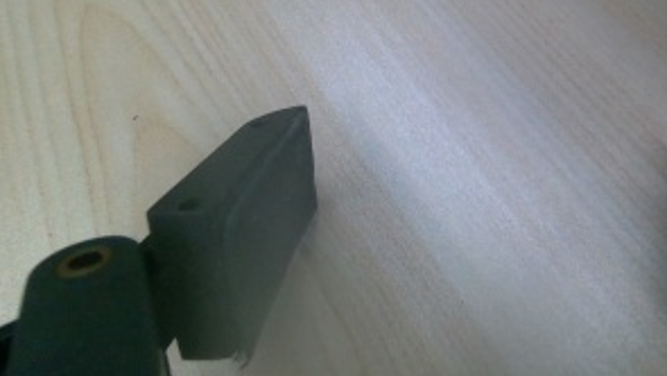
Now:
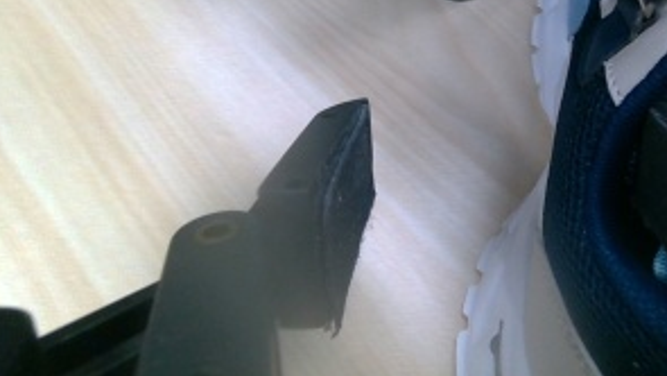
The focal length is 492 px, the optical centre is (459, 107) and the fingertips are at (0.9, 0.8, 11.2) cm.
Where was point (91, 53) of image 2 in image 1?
[450, 15]
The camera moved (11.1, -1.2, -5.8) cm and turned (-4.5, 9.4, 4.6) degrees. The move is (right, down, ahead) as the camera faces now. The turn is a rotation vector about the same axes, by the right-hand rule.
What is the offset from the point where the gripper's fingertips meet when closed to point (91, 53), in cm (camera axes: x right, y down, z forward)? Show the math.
Same point in image 1: (450, 15)
Lens distortion: small
Without the rotation = (450, 15) rotated by (4.5, -9.4, -4.6) degrees = (358, -23)
Parallax in x = 358 − 91 = 267 px
Pixels from centre = 358 − 459 = -101 px
Depth = (focal length × move right − pixels from centre × move ahead) / parallax = (492 × 11.1 − (-101) × (-5.8)) / 267 = (5461.2 − 585.8) / 267 = 4875.4 / 267 = 18.3 cm
Right of the camera ≈ -13.9 cm
Down from the camera ≈ -2.0 cm
Offset = (right, down, depth) − fingertips = (-13.9, -2.0, 18.3) − (0.9, 0.8, 11.2) = (-14.8, -2.8, 7.1) cm
Is that point where the fingertips would close? no
